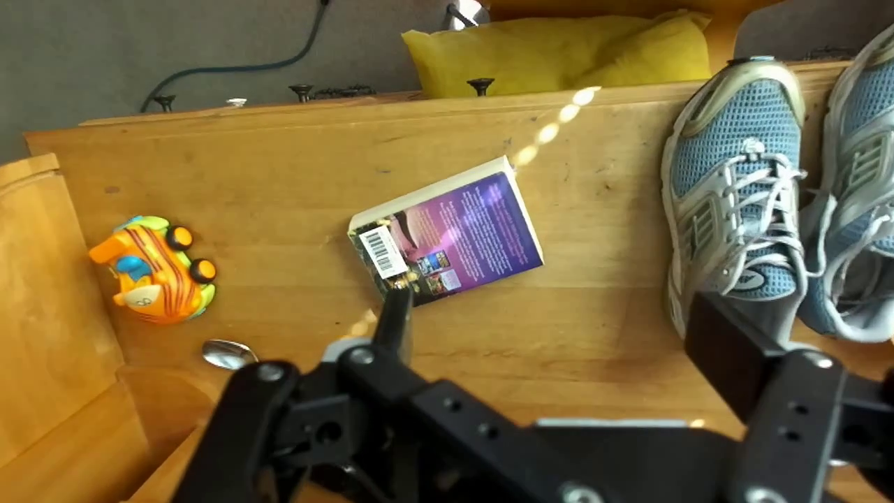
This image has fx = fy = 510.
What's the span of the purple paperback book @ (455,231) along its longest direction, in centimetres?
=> 16.9
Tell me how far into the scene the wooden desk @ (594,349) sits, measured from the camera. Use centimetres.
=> 55.0
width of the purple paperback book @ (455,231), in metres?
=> 0.111
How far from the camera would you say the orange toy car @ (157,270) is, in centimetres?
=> 53.9
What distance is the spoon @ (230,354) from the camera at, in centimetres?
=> 60.7
